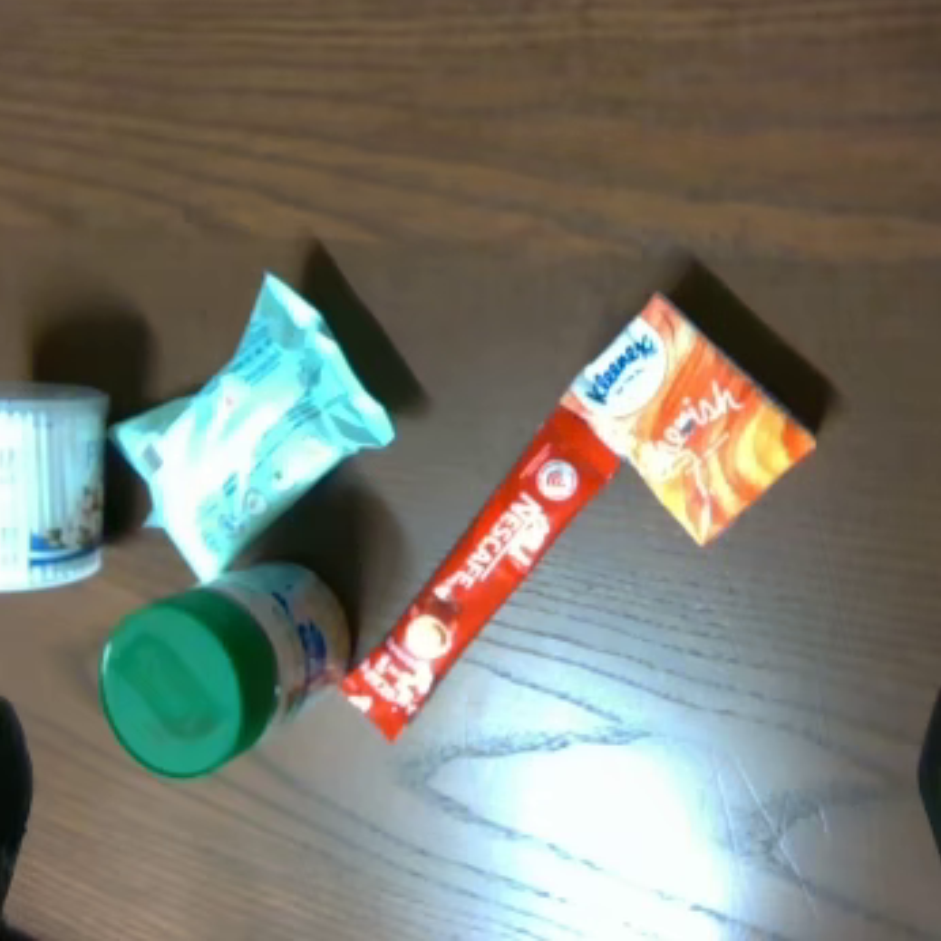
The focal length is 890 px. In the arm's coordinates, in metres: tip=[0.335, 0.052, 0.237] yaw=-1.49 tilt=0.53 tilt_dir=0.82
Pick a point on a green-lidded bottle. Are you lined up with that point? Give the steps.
Green-lidded bottle: pixel (216, 659)
Spot straight below the gripper: (699, 525)
Error right in the image ≈ -0.159 m
Error up in the image ≈ -0.050 m
Image right, in the arm's axes = (cos(yaw), sin(yaw)) = (cos(-1.49), sin(-1.49)) = (0.081, -0.997)
Image up, in the arm's axes = (-sin(yaw), cos(yaw)) = (0.997, 0.081)
Move = error right × image right + error up × image up = -0.159 × (0.081, -0.997) + (-0.050) × (0.997, 0.081) = (-0.063, 0.154) m
Target = tip + move = (0.335, 0.052) + (-0.063, 0.154) = (0.272, 0.206) m
Length of the move = √((-0.063)² + 0.154²) = 0.166 m
Lined up (within 0.02 m)? 0.166 ≥ 0.02, so no
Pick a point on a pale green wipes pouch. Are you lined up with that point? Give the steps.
Pale green wipes pouch: pixel (229, 450)
Spot straight below the gripper: (699, 525)
Error right in the image ≈ -0.190 m
Error up in the image ≈ 0.020 m
Image right, in the arm's axes = (cos(yaw), sin(yaw)) = (cos(-1.49), sin(-1.49)) = (0.081, -0.997)
Image up, in the arm's axes = (-sin(yaw), cos(yaw)) = (0.997, 0.081)
Move = error right × image right + error up × image up = -0.190 × (0.081, -0.997) + 0.020 × (0.997, 0.081) = (0.005, 0.191) m
Target = tip + move = (0.335, 0.052) + (0.005, 0.191) = (0.340, 0.243) m
Length of the move = √(0.005² + 0.191²) = 0.191 m
Lined up (within 0.02 m)? 0.191 ≥ 0.02, so no
